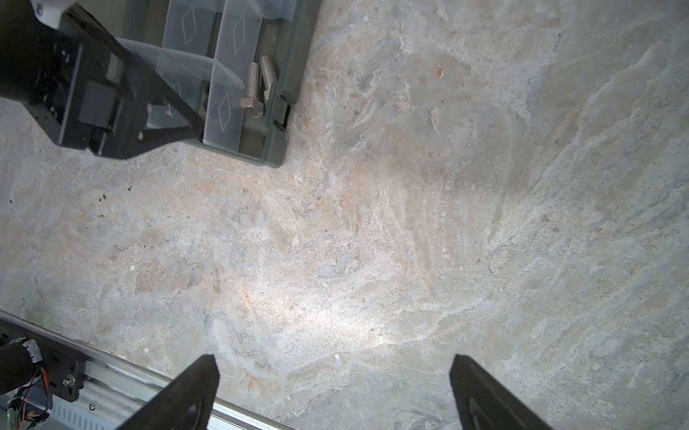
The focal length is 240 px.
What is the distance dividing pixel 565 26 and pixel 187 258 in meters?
0.459

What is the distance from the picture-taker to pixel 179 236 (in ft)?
1.048

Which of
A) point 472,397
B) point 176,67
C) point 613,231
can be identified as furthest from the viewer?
point 176,67

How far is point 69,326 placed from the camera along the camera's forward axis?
0.376 metres

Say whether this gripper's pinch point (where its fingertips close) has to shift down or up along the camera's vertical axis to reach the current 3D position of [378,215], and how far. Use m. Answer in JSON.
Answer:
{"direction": "up", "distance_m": 0.066}

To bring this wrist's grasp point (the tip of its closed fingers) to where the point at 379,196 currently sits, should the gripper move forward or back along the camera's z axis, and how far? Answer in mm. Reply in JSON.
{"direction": "forward", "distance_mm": 165}

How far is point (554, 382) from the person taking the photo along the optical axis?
0.233 metres

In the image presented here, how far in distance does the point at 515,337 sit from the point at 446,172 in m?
0.168

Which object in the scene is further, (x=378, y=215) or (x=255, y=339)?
(x=255, y=339)

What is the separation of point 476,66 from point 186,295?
0.414 meters

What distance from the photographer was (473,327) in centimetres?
24.6

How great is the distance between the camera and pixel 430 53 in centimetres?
23.9

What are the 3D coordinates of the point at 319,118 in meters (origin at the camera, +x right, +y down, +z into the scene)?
(-0.015, -0.118, 0.269)

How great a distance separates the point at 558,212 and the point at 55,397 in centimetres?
72.5

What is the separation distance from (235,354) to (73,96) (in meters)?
0.281

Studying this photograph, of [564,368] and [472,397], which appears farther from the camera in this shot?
[564,368]

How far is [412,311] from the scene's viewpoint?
25.9cm

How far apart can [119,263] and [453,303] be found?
443 mm

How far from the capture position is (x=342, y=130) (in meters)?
0.264

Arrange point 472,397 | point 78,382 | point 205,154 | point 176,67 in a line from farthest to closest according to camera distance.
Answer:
point 78,382
point 205,154
point 176,67
point 472,397

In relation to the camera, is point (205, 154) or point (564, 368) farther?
point (205, 154)

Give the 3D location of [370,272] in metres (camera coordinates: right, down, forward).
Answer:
(0.042, 0.043, 0.267)

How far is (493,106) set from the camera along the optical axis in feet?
0.755

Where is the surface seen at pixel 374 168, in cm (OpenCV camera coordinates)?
(4.5, -6.3, 25.9)

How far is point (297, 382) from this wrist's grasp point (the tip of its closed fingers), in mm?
238

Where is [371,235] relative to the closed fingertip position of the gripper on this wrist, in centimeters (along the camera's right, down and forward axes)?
(4.3, -4.6, 16.9)

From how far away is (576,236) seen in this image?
0.222m
